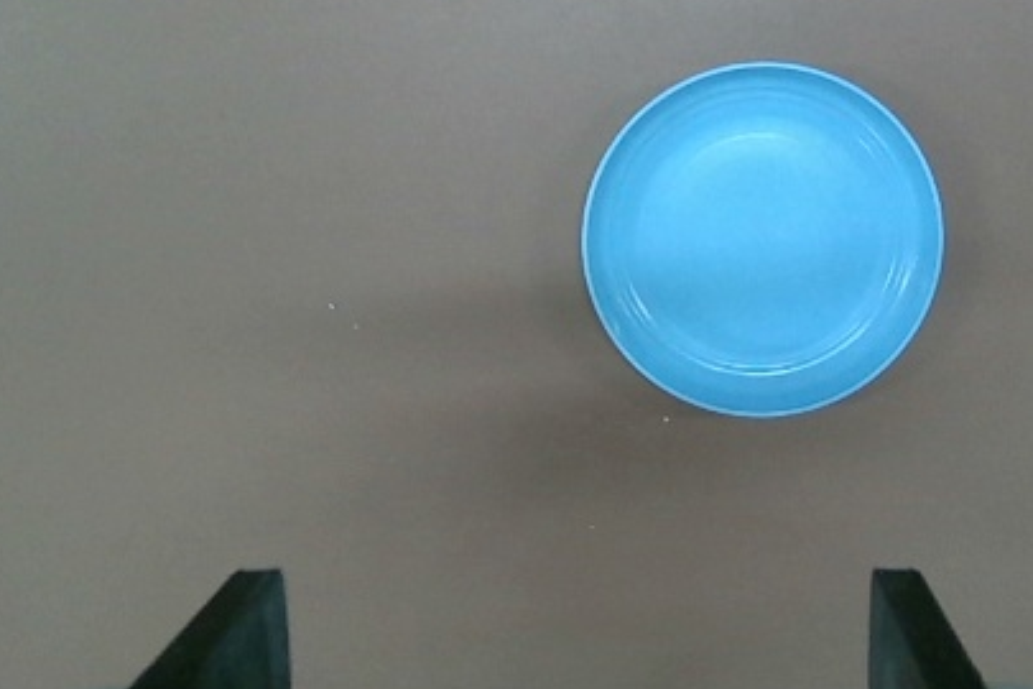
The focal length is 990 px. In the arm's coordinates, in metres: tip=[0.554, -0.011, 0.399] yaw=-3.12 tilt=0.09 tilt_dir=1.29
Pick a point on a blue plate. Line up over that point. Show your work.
Blue plate: pixel (763, 238)
Where the gripper would land: (643, 207)
Gap right in the picture: about 0.068 m
Gap up in the picture: about -0.019 m
Picture right, in the arm's axes = (cos(yaw), sin(yaw)) = (cos(-3.12), sin(-3.12)) = (-1.000, -0.022)
Picture up, in the arm's axes = (-sin(yaw), cos(yaw)) = (0.022, -1.000)
Move = gap right * picture right + gap up * picture up = 0.068 * (-1.000, -0.022) + (-0.019) * (0.022, -1.000) = (-0.068, 0.018) m
Target = tip + move = (0.554, -0.011) + (-0.068, 0.018) = (0.486, 0.007) m
Length of the move = sqrt((-0.068)^2 + 0.018^2) = 0.070 m
Lined up already (within 0.02 m)? 0.070 >= 0.02, so no
